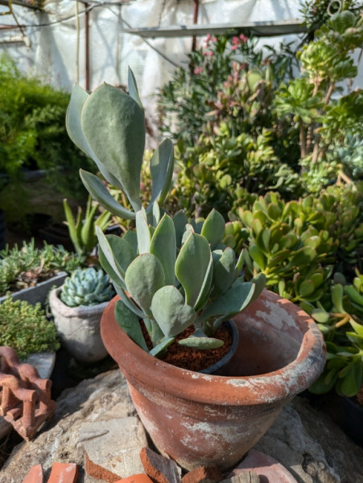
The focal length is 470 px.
Operator: Teleop here, how wide is the rock at x=110, y=449 so I can set the jaws, in meters? A rough figure will do. Just the number.
Robot: 0.09
Operator: So how far away from us is the rock at x=110, y=449 in this picture, in meters? A rough figure will do. Just the number.
Robot: 0.57
